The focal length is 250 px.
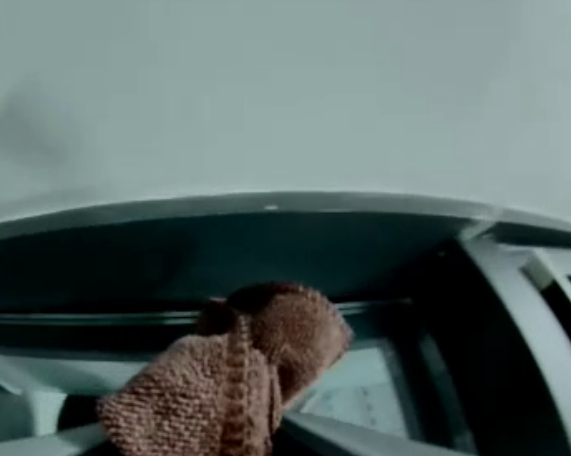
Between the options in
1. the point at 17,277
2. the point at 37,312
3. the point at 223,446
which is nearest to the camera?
the point at 223,446

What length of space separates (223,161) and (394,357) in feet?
0.970

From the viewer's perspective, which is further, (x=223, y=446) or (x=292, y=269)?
(x=292, y=269)

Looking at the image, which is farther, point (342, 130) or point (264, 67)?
point (342, 130)

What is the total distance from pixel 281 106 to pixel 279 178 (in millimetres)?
54

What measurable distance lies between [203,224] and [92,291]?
0.130 metres

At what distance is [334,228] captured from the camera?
200mm

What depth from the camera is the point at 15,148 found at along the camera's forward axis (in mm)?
135

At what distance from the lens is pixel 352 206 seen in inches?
7.94

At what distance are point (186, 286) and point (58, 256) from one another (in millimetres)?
115

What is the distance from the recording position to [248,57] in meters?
0.165

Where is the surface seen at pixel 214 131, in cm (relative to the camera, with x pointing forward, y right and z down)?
(18.2, -4.9, -7.3)

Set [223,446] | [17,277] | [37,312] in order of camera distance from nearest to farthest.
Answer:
[223,446] < [17,277] < [37,312]

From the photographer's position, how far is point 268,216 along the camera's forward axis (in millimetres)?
183

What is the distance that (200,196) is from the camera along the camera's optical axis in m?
0.196

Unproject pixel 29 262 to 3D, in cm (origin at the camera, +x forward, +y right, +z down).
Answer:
(14.6, -21.9, 2.0)

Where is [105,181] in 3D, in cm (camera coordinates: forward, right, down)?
(17.2, -14.2, -4.4)

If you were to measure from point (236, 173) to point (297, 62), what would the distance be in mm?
93

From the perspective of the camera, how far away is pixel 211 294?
21.3 cm

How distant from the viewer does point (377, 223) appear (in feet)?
0.676

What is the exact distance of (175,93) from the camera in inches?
6.40

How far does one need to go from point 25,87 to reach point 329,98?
0.756ft

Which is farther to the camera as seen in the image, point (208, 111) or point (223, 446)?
point (208, 111)
